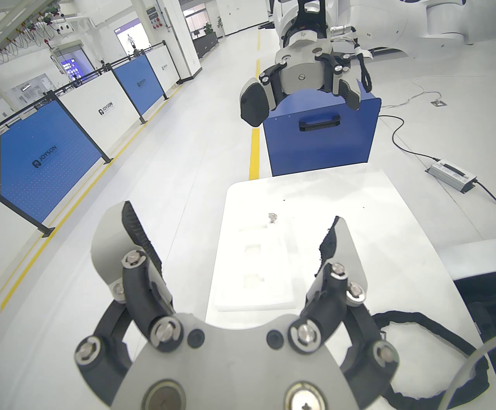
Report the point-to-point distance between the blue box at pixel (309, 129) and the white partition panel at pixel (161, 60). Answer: 5911 millimeters
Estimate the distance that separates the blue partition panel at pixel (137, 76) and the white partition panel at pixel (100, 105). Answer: 1425 millimeters
